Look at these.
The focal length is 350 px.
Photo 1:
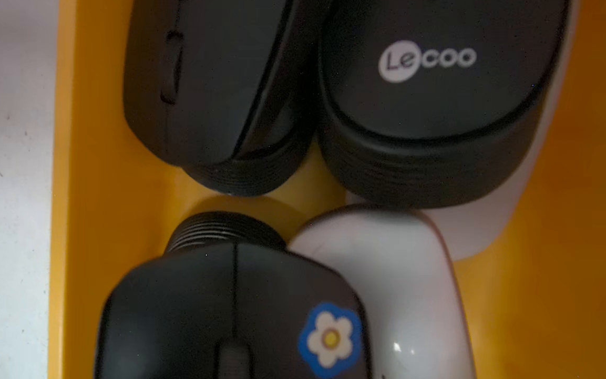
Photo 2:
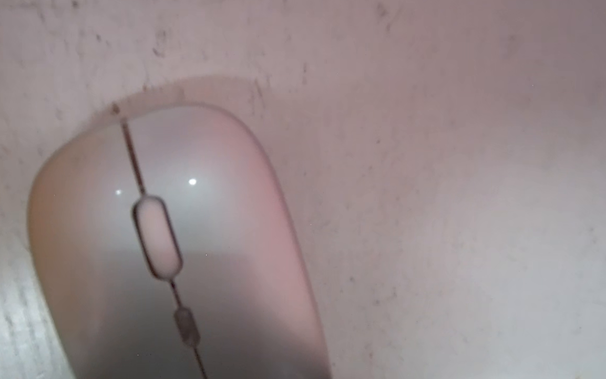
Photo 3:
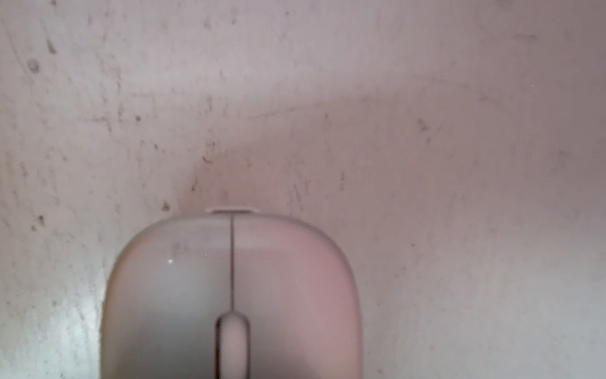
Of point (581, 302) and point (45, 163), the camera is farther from point (581, 302).
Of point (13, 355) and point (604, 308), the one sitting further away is point (604, 308).
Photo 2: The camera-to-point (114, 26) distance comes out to 77 mm.
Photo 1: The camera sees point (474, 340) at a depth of 154 mm.
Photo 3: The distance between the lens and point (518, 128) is 104 mm.
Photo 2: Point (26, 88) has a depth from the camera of 72 mm.
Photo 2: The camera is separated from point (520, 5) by 108 mm.
